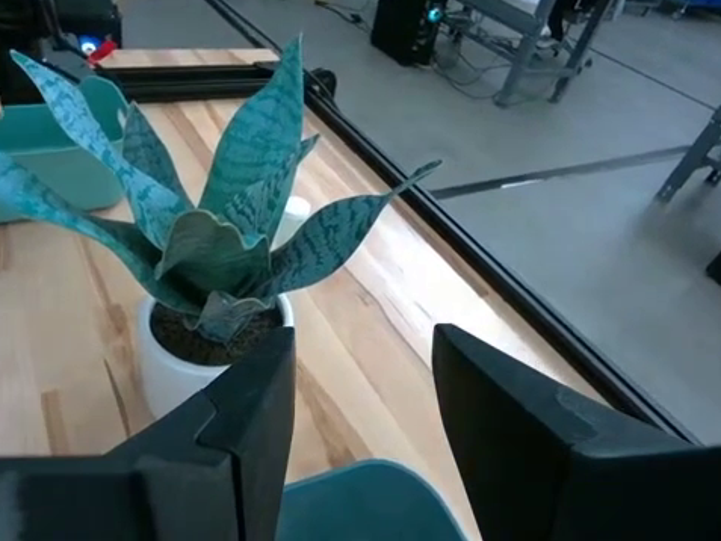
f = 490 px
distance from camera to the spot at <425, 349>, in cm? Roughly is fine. 43
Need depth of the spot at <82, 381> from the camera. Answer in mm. 329
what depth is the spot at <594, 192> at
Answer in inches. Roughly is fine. 102
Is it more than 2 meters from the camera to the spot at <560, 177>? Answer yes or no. Yes
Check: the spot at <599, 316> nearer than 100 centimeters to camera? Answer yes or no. No
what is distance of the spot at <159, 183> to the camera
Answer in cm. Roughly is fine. 27
